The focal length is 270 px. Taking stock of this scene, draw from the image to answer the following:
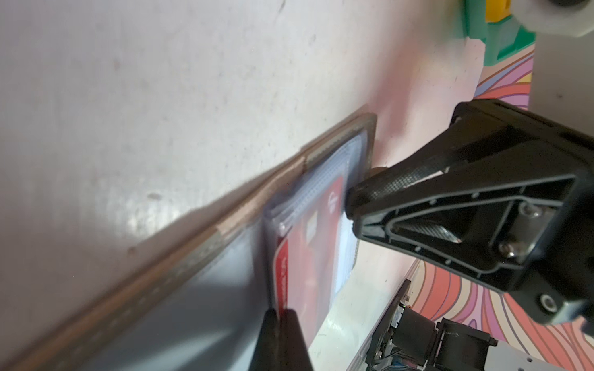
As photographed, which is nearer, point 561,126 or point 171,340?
point 171,340

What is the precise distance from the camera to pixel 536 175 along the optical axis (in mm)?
107

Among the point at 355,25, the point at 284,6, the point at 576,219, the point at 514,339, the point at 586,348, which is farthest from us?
the point at 514,339

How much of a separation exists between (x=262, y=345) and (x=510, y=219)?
0.117m

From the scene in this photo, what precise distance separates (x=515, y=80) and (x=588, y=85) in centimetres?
63.0

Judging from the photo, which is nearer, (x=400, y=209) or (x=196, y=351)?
(x=196, y=351)

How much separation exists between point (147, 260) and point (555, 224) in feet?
0.487

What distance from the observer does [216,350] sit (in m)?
0.084

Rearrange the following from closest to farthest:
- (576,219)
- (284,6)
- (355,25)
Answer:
(284,6) → (355,25) → (576,219)

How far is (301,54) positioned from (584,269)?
0.450 feet

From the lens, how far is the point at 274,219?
0.269 feet

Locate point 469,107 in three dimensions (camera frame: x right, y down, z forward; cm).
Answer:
(9.1, -3.9, 14.9)

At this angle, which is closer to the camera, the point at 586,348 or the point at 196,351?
the point at 196,351

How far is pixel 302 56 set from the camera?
2.98 inches

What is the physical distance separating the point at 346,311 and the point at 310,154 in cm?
18.2

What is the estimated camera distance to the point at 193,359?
76mm

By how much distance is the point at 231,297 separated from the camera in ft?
0.269

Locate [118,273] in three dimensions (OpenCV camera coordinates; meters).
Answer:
(-0.037, 0.017, 0.055)

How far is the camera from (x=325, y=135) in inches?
4.25

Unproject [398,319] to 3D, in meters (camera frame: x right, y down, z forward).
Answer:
(0.163, 0.204, 0.464)

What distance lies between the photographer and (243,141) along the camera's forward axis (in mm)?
69

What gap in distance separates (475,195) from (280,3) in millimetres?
102

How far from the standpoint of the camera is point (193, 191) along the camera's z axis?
62mm
